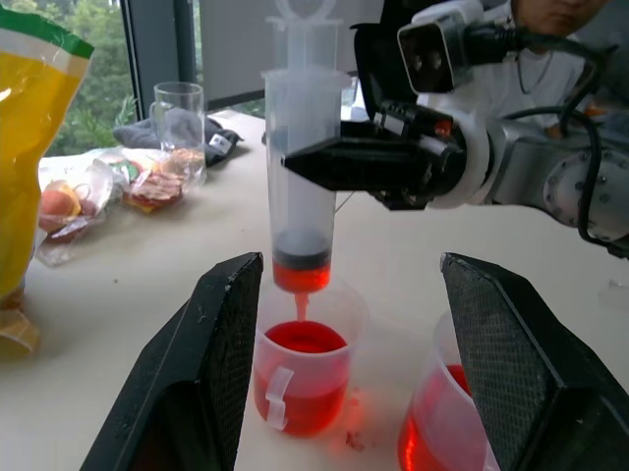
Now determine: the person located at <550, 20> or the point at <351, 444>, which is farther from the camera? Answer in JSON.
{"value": "person located at <550, 20>"}

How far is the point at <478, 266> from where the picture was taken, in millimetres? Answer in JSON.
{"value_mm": 87}

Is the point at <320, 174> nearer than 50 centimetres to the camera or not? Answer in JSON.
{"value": true}

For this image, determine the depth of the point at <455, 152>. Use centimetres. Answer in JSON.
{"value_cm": 21.3}

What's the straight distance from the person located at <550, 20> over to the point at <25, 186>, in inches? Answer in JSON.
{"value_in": 39.7}

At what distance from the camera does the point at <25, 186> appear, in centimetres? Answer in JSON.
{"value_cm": 30.3}

